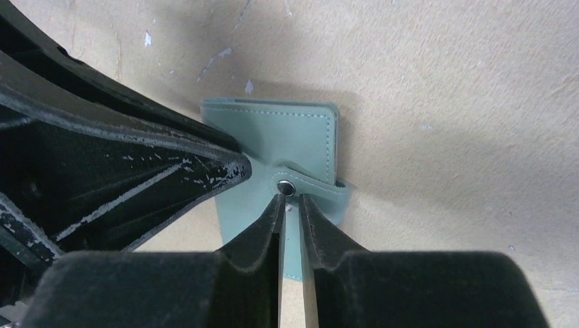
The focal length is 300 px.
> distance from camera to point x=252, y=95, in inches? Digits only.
6.3
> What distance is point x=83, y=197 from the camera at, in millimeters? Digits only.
107
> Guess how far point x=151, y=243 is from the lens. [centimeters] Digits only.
26.4
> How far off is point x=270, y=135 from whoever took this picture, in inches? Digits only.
5.8
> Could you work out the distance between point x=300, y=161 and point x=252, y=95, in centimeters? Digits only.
4.7
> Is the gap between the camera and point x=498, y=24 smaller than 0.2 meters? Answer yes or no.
yes
